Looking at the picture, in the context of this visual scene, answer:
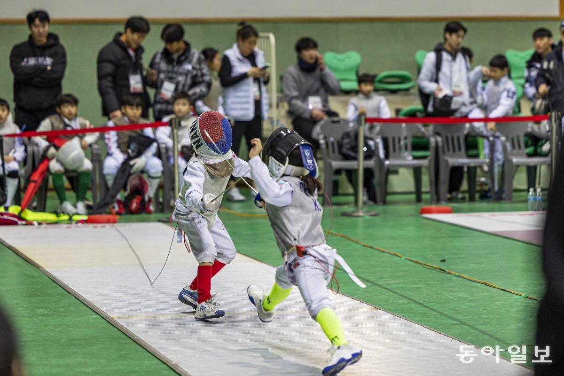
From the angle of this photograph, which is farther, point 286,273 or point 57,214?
point 57,214

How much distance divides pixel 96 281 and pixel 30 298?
100cm

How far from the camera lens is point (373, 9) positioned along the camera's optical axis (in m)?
27.0

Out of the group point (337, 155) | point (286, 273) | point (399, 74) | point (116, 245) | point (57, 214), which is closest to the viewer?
point (286, 273)

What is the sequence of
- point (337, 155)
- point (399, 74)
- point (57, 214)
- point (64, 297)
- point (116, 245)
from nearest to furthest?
point (64, 297), point (116, 245), point (57, 214), point (337, 155), point (399, 74)

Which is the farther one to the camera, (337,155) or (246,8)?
(246,8)

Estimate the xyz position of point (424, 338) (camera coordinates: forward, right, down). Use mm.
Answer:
(7547, 676, 713)

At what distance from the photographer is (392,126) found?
20734 millimetres

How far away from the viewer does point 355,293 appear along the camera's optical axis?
9820 millimetres

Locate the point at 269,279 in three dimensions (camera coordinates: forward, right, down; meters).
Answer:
(10.37, -0.08, 0.59)

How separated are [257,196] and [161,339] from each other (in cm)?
86

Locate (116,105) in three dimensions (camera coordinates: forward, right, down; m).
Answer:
(18.73, -1.95, -0.97)

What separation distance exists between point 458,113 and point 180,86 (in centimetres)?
398

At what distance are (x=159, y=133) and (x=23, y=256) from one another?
6506 millimetres

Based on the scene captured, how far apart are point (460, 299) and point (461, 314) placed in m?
0.75

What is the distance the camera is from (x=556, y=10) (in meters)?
27.4

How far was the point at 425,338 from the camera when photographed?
7.55m

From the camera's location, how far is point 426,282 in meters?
10.4

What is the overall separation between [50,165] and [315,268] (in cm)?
1095

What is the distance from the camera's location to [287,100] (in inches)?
829

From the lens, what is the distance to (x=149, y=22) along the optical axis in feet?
85.1

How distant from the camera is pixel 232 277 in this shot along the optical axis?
1074cm

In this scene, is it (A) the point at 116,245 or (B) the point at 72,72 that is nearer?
(A) the point at 116,245
